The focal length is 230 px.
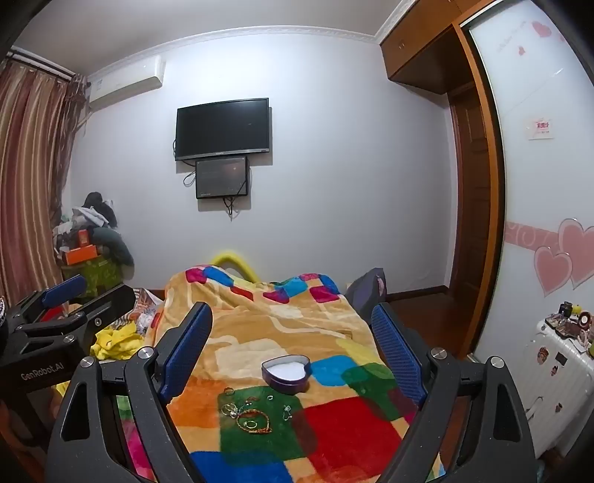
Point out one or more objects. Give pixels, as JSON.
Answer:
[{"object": "beaded bracelet", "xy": [253, 422]}, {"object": "sliding wardrobe", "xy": [546, 149]}, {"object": "white suitcase", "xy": [557, 375]}]

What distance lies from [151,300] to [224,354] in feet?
2.865

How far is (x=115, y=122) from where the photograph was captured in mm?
1422

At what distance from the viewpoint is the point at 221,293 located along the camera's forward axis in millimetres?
856

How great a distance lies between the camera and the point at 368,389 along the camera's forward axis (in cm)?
35.7

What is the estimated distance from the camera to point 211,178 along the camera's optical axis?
1.543 metres

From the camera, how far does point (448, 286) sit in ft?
6.203

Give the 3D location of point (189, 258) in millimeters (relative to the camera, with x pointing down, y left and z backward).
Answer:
(97, 802, -1724)

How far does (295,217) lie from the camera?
1.719 meters

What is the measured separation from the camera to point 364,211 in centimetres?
174.6

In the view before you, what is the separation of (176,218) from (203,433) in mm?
1676

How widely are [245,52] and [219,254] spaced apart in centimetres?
175.1

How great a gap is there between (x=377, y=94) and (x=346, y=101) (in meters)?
0.318

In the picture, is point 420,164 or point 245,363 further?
point 420,164

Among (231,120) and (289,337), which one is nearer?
(289,337)

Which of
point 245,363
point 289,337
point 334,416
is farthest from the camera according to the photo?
point 289,337

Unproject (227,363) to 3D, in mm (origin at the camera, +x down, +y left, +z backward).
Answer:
(268, 143, -460)

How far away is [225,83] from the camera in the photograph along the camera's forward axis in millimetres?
1460
